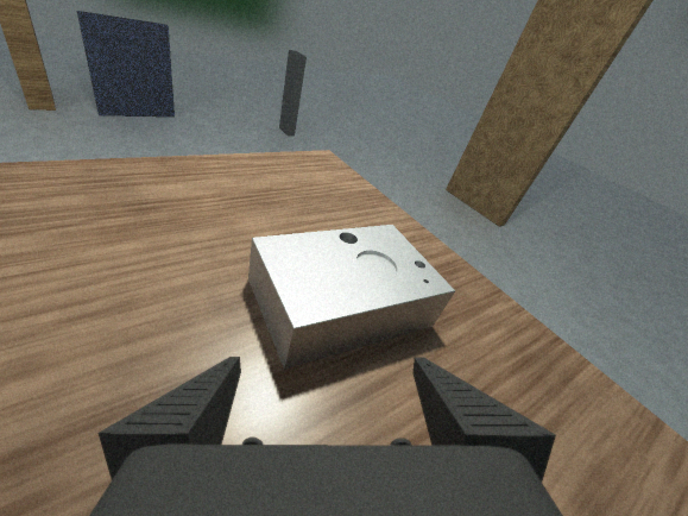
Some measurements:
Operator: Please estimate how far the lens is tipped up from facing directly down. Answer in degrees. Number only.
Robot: 53
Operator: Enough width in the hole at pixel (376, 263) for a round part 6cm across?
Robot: no
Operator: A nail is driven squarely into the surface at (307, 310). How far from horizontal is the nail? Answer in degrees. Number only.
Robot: 90
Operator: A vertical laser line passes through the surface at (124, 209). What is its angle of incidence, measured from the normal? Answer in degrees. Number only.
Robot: 0
